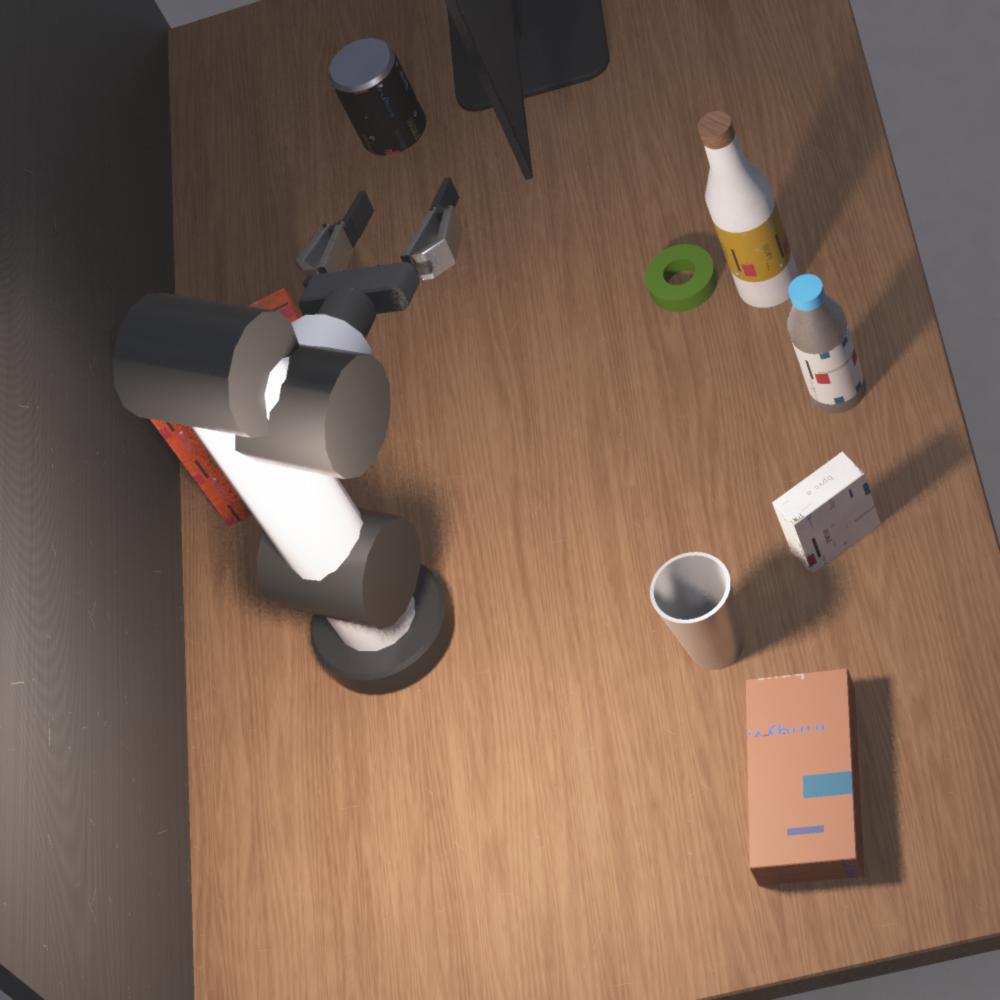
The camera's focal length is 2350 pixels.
**Question:** does the can at [377, 96] exceed 6 feet in distance from the camera
**Answer:** Yep.

**Question:** What is the direct line distance between the spot at pixel [398, 608] and the spot at pixel [874, 984] in feet?
**Answer:** 3.2

**Question:** I'd like the distance from the camera to the bottle at [745, 217]. Answer in feet.
**Answer:** 7.0

**Question:** Say the depth of the box at [803, 778]. Answer in feet.
**Answer:** 6.3

**Question:** Estimate the camera's range to the spot at pixel [443, 420]. Answer in feet.
**Answer:** 7.5

**Question:** How much further from the camera does the spot at pixel [874, 984] appear to be than the spot at pixel [373, 341] in feet?
**Answer:** 1.2

**Question:** depth from camera for the spot at pixel [438, 649]
Answer in feet.
**Answer:** 7.0

